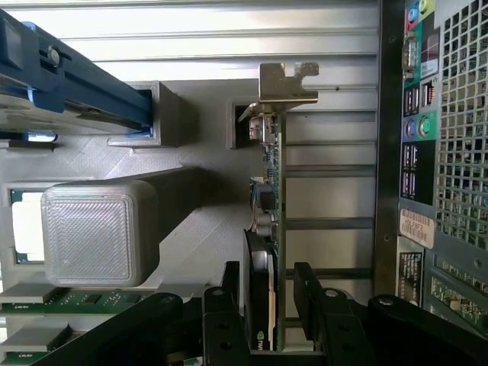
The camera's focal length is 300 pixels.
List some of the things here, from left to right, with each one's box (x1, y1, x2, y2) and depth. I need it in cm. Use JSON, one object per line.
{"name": "green circuit board", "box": [0, 289, 153, 316], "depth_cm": 21.4}
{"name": "blue plastic device", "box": [0, 10, 152, 132], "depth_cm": 8.4}
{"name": "grey plastic block", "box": [0, 283, 63, 303], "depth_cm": 21.0}
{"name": "grey plastic block", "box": [0, 319, 71, 352], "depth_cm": 21.9}
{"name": "grey plastic block", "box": [41, 168, 204, 287], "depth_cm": 7.9}
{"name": "green circuit board", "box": [265, 144, 281, 251], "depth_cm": 14.6}

